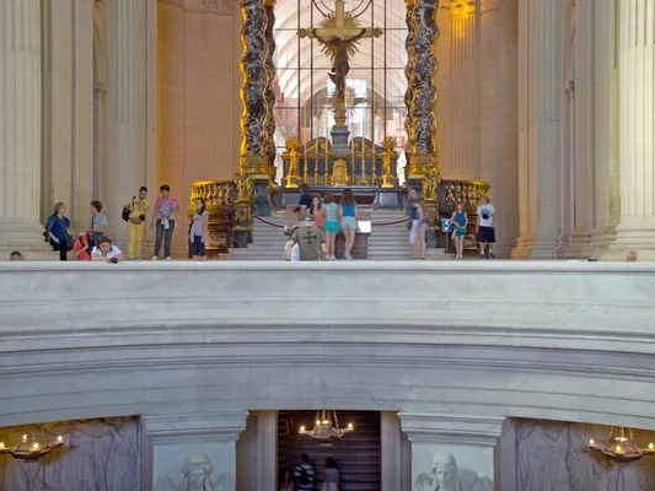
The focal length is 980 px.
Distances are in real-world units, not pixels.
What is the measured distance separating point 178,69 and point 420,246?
530 inches

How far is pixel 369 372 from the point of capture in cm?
971

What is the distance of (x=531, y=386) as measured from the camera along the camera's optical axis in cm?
936

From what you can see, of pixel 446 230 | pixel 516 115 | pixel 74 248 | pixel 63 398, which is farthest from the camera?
pixel 516 115

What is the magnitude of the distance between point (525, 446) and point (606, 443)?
81 cm

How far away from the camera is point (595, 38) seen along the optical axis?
15.9m

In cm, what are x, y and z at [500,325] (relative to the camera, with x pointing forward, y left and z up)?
(917, -162, -75)

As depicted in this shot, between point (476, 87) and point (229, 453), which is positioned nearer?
point (229, 453)

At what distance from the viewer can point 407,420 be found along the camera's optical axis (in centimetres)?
974

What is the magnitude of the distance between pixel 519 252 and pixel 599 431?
10636 mm

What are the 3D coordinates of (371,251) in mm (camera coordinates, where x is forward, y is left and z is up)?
(17669, -798, -100)

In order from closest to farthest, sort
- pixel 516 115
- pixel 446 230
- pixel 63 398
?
pixel 63 398
pixel 446 230
pixel 516 115

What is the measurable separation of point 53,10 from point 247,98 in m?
6.15

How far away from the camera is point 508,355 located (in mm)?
9276

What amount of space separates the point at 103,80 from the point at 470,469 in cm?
1309

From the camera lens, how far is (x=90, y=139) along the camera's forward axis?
694 inches

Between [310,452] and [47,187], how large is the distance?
6.65 m

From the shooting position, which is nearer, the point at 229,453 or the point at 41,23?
the point at 229,453

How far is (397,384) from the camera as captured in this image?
9.71 metres

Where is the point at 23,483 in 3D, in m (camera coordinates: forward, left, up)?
(10.06, 3.11, -2.44)

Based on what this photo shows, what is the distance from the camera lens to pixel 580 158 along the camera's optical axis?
654 inches

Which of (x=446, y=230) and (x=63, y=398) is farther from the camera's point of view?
(x=446, y=230)

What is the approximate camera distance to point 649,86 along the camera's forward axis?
13650 millimetres
